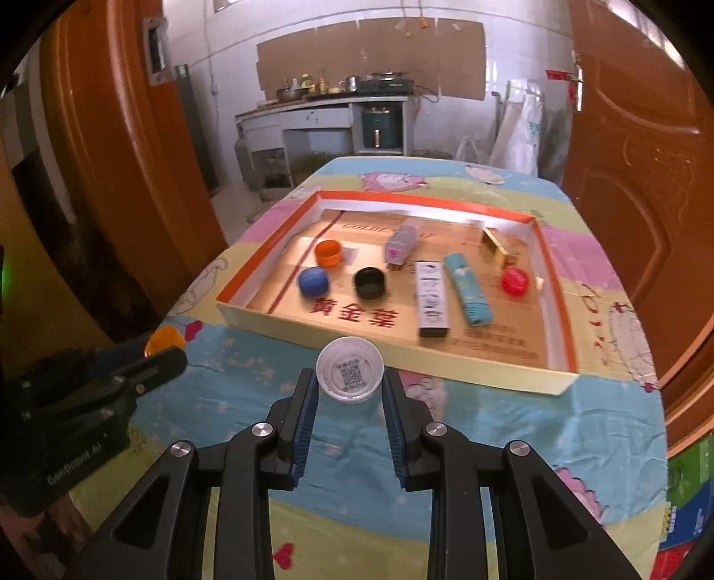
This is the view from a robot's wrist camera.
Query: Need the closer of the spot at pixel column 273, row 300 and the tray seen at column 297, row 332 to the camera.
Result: tray seen at column 297, row 332
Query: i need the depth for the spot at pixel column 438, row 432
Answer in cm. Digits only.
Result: 7.3
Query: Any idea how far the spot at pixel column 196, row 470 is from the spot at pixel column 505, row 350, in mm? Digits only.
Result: 216
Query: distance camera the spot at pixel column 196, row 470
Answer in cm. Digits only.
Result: 5.7
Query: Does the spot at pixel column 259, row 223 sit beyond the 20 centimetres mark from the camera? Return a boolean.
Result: True
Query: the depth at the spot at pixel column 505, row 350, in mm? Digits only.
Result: 195
